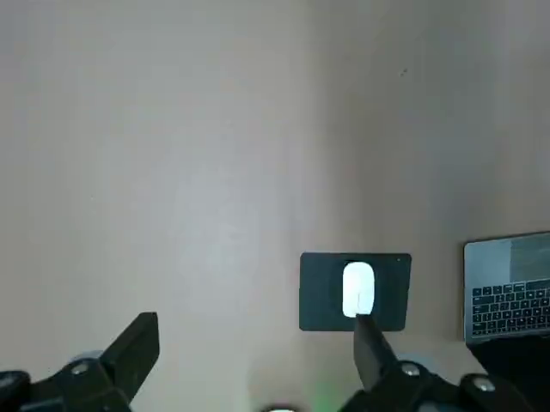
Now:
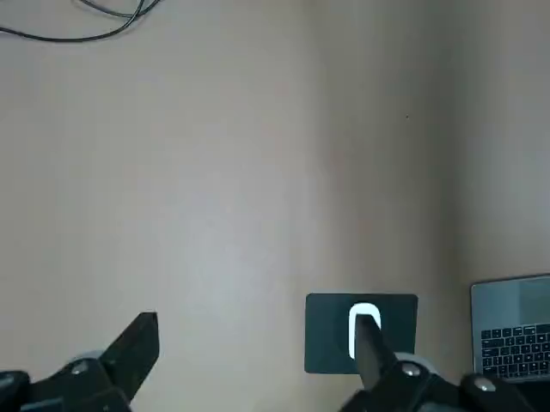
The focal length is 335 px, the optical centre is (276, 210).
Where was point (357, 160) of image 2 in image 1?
[353, 116]
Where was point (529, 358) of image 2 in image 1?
[518, 314]
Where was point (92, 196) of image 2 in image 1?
[81, 155]
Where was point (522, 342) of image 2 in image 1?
[512, 298]
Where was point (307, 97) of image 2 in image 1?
[301, 49]
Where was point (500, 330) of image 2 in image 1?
[491, 288]
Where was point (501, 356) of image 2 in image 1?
[490, 312]
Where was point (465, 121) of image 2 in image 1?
[465, 75]
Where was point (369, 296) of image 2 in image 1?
[362, 256]
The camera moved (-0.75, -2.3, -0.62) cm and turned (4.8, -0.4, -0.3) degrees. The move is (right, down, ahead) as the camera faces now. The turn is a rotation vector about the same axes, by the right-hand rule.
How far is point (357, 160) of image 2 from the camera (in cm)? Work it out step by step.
Match in image 1: (353, 116)
Lens distortion: small
Corrected for the turn = (353, 116) rotated by (-4.8, 0.4, 0.3) degrees = (354, 146)
Shift in y = 146 - 160 = -14 px
Pixels from centre = 146 - 210 = -64 px
Depth = (focal length * move down - pixels from centre * move ahead) / shift = (335 * (-2.3) - (-64) * (-0.62)) / (-14) = (-770.5 - 39.68) / (-14) = -810.18 / (-14) = 57.9 cm
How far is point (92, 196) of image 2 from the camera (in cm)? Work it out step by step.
Match in image 1: (81, 155)
Lens distortion: small
Corrected for the turn = (81, 155) rotated by (-4.8, 0.4, 0.3) degrees = (86, 183)
Shift in y = 183 - 196 = -13 px
Pixels from centre = 183 - 210 = -27 px
Depth = (focal length * move down - pixels from centre * move ahead) / shift = (335 * (-2.3) - (-27) * (-0.62)) / (-13) = (-770.5 - 16.74) / (-13) = -787.24 / (-13) = 60.6 cm
